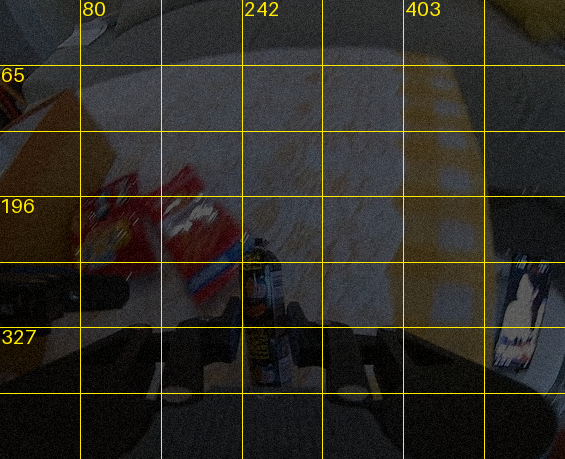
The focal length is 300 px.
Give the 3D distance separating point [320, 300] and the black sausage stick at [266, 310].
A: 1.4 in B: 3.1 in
B: 3.1 in
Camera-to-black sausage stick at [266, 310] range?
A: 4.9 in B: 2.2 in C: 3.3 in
A: 4.9 in
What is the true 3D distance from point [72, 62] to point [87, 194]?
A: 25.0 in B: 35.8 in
B: 35.8 in
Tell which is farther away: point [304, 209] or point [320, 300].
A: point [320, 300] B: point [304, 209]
B: point [304, 209]
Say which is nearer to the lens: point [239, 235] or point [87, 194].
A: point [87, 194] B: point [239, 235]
B: point [239, 235]
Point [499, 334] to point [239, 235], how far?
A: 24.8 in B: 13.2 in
B: 13.2 in
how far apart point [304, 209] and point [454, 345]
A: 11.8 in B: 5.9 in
B: 5.9 in
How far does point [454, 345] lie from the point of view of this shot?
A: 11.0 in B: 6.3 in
B: 6.3 in
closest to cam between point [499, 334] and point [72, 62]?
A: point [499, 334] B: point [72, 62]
A: point [499, 334]
